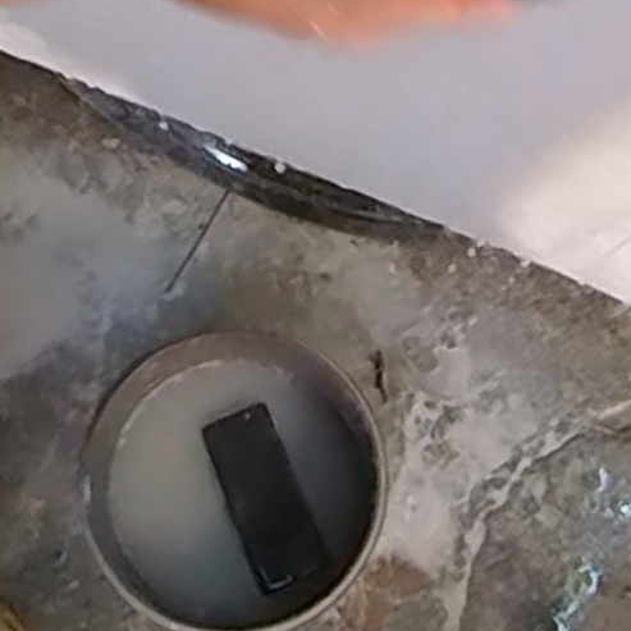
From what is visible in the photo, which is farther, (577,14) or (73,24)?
(73,24)

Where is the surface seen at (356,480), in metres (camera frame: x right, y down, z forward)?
(0.033, 0.135, 0.815)

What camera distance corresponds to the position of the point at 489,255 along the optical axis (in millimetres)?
1058

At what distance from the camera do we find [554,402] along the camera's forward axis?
3.339 ft

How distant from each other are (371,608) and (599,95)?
0.648 meters

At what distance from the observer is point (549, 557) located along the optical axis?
975 millimetres

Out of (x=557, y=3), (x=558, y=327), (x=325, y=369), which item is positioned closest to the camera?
(x=557, y=3)

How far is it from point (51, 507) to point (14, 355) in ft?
0.532

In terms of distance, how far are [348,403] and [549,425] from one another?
325 mm

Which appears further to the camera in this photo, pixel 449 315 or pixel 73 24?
pixel 449 315

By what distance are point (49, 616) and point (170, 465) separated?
0.842ft

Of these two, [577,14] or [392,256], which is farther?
[392,256]

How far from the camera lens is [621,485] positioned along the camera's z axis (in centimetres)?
100.1

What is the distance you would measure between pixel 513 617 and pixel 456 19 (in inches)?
28.48

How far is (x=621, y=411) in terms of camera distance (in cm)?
102.2

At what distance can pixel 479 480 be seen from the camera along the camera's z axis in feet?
3.245

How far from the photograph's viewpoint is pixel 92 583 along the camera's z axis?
3.097 ft

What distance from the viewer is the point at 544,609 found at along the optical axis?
0.964 meters

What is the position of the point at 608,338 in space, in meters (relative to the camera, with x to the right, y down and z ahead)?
(0.310, 0.023, 1.046)

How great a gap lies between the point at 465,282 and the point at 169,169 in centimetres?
35.1

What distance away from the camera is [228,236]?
1063 millimetres

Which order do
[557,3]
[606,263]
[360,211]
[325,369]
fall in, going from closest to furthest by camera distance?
[557,3] → [606,263] → [325,369] → [360,211]

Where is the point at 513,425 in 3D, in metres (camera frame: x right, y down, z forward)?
(0.201, 0.111, 1.007)
